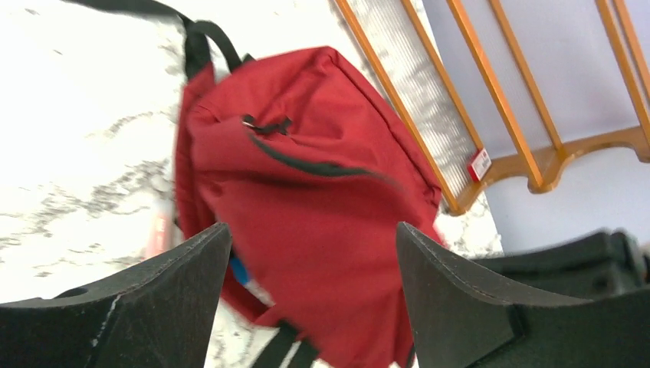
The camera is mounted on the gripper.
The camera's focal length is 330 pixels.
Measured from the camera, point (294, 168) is 24 centimetres away.
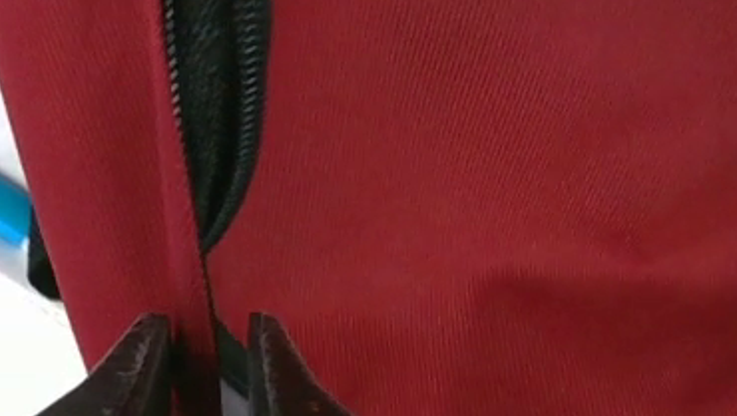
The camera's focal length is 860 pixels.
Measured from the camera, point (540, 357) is 21 centimetres away.
